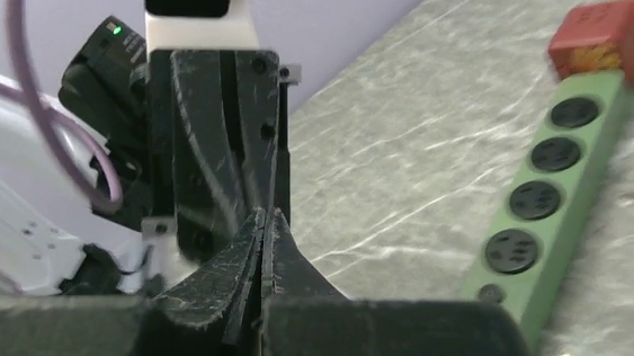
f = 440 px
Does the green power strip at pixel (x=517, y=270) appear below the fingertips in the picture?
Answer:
Yes.
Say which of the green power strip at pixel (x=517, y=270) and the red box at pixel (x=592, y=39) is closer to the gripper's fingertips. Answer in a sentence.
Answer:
Relative to the fingertips, the closer of the green power strip and the red box is the green power strip.
